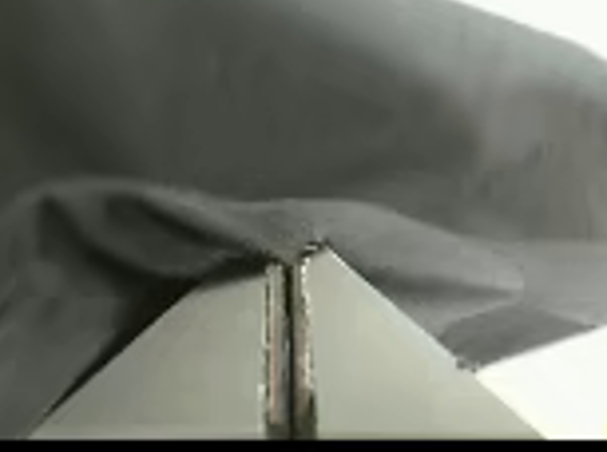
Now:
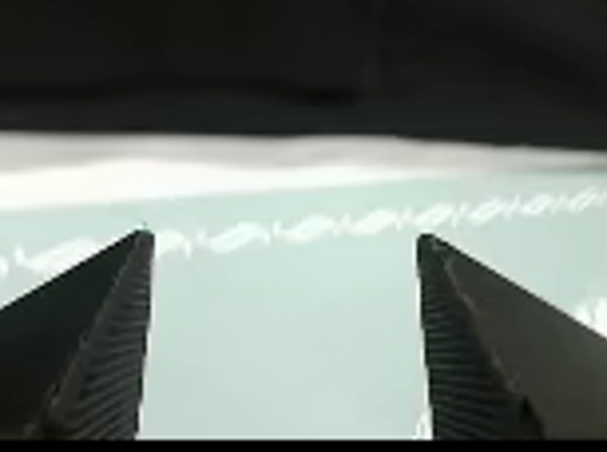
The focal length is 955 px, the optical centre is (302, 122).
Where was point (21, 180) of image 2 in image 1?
out of view
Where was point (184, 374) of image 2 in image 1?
out of view
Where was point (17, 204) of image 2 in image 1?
out of view
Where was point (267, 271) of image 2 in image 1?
out of view
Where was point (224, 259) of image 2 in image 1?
out of view
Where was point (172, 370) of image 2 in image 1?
out of view
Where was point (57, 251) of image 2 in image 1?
out of view
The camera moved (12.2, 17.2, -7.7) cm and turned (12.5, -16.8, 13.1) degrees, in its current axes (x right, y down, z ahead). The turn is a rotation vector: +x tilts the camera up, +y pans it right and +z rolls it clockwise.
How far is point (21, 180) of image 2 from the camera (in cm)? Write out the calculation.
Match in image 1: out of view, so can't triangulate
Depth ≈ 32.1 cm
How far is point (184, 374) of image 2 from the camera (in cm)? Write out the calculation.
Match in image 1: out of view, so can't triangulate
Depth ≈ 35.0 cm
